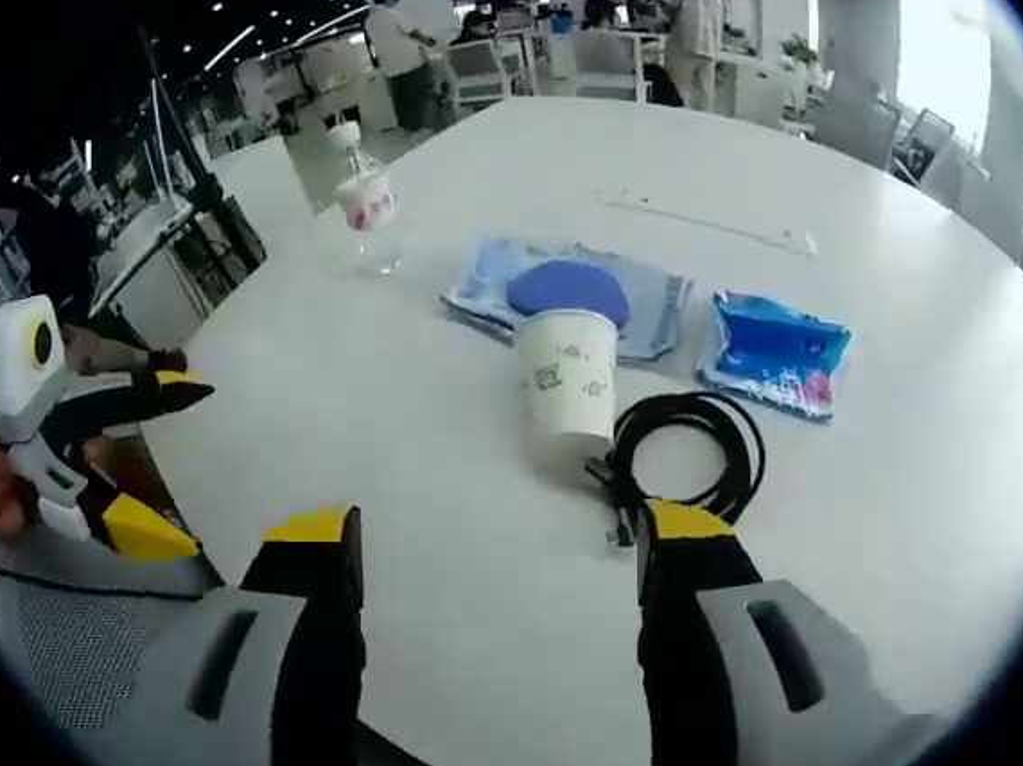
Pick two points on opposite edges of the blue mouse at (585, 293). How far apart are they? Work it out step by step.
Actual size ≈ 10.8 cm
Endpoints: (509, 280), (627, 301)
Apparent size = √((627 − 509)² + (301 − 280)²) = 120 px
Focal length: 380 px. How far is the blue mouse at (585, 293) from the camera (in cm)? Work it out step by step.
Depth = focal length × actual size ÷ apparent size = 380 × 10.8 ÷ 120 = 34.2 cm
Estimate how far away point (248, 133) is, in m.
4.04
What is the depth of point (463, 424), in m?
0.27
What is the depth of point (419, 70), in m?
2.69
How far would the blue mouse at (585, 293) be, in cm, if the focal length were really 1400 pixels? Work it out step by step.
Depth = focal length × actual size ÷ apparent size = 1400 × 10.8 ÷ 120 = 126.0 cm
